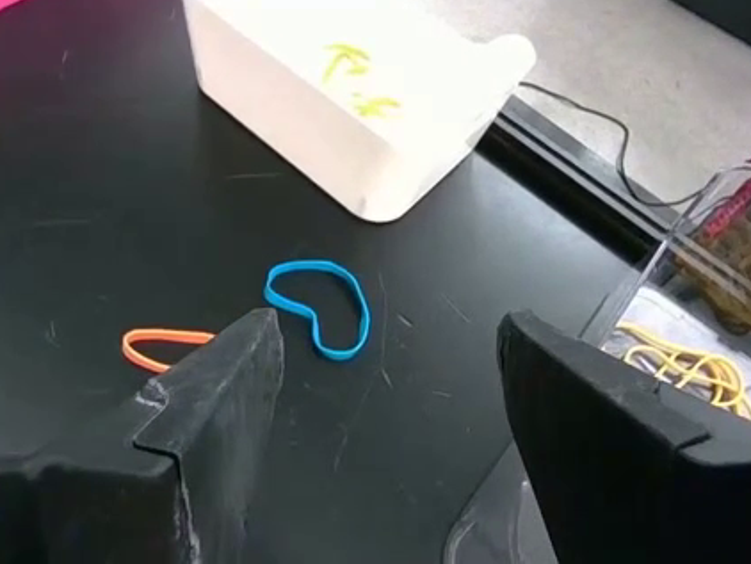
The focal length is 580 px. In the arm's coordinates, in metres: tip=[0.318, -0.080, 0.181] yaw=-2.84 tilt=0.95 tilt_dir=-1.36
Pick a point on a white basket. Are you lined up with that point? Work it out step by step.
White basket: at (349, 77)
Where the gripper would land if it went straight down: (313, 507)
Gap right in the picture ≈ 0.015 m
Gap up in the picture ≈ 0.284 m
Picture right, in the arm's axes = (cos(yaw), sin(yaw)) = (cos(-2.84), sin(-2.84)) = (-0.955, -0.297)
Picture up, in the arm's axes = (-sin(yaw), cos(yaw)) = (0.297, -0.955)
Move = gap right * picture right + gap up * picture up = 0.015 * (-0.955, -0.297) + 0.284 * (0.297, -0.955) = (0.070, -0.276) m
Goal = tip + move = (0.318, -0.080) + (0.070, -0.276) = (0.388, -0.356) m
Length of the move = sqrt(0.070^2 + (-0.276)^2) = 0.285 m
Lined up (within 0.02 m)? 0.285 >= 0.02, so no
